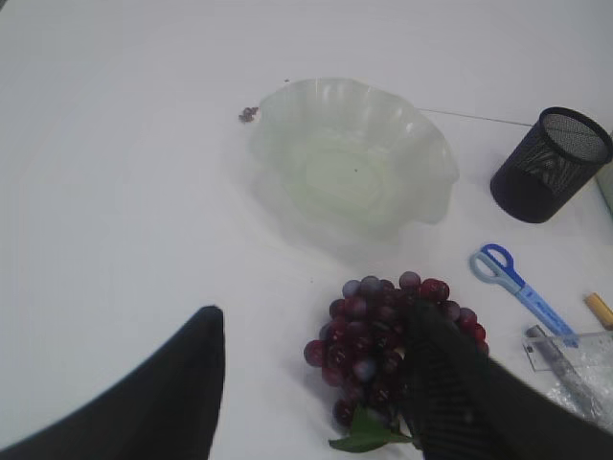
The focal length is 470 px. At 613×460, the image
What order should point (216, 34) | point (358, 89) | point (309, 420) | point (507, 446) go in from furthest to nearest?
point (216, 34) → point (358, 89) → point (309, 420) → point (507, 446)

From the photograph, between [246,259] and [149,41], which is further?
[149,41]

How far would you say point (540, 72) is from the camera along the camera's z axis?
72.0cm

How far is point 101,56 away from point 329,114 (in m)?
0.27

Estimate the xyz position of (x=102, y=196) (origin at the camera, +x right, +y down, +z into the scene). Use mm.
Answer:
(-185, -16, 431)

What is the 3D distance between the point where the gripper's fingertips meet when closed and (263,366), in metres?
0.27

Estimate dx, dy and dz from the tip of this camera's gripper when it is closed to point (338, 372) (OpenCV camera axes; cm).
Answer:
(2.0, 8.0, 21.2)

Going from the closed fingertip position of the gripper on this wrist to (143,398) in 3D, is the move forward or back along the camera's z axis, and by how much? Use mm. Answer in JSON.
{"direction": "back", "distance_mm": 43}

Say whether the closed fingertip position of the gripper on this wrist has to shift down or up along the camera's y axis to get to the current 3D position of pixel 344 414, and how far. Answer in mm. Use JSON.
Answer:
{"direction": "down", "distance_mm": 113}

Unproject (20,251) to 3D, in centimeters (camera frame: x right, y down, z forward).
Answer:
(-23.1, 3.0, 38.5)

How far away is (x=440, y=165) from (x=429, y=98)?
176 mm

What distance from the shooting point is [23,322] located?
353mm

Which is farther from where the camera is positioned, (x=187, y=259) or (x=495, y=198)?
(x=495, y=198)

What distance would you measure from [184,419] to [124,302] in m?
0.32

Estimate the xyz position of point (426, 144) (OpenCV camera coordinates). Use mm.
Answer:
(128, -74, 502)

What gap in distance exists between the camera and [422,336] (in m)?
0.10

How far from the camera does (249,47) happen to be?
23.75 inches

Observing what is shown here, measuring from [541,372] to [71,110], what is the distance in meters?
0.51

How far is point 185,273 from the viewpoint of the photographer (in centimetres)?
40.3

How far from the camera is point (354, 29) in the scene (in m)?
0.68

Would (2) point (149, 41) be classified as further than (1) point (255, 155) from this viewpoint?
Yes

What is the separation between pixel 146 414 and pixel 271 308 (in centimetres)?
33.3

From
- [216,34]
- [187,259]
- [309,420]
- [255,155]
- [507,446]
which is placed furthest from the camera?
[216,34]

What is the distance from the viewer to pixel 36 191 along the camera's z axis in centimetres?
42.0

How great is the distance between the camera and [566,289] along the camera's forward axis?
19.05 inches

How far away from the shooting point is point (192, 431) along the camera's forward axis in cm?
9.3

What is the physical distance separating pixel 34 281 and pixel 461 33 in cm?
66.9
